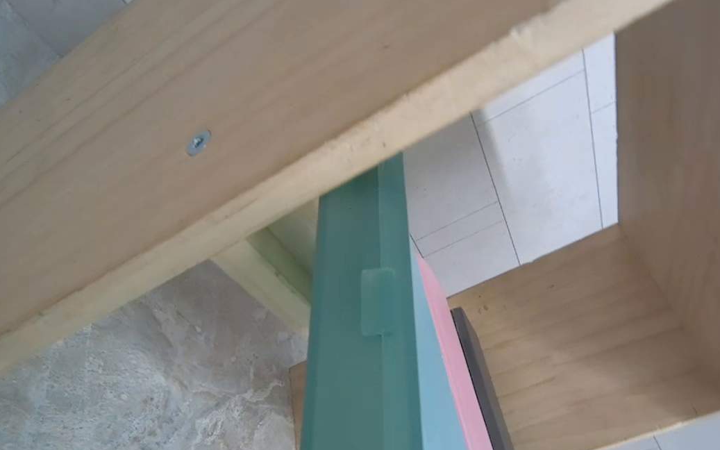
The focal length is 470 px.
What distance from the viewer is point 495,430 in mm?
367

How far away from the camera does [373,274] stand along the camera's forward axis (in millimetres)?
110

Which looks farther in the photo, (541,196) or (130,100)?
(541,196)

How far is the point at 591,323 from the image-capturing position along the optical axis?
429mm

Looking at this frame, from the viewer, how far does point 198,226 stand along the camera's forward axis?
0.143 meters

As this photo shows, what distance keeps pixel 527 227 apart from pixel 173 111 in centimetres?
58.8

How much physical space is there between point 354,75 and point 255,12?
78mm

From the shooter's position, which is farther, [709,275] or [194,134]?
[709,275]

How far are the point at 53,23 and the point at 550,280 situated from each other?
512 millimetres

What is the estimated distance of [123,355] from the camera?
0.349 metres

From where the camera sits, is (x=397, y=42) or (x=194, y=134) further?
(x=194, y=134)

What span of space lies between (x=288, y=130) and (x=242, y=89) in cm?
3.7

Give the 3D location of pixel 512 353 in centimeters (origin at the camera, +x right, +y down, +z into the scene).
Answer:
(15.2, 12.2, 45.0)

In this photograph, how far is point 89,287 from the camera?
0.499 feet

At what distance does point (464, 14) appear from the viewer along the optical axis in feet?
0.434

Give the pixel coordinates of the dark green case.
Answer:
[356,382]

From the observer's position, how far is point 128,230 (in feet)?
0.515

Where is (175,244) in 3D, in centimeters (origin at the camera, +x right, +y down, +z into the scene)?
(-5.7, 0.7, 14.5)
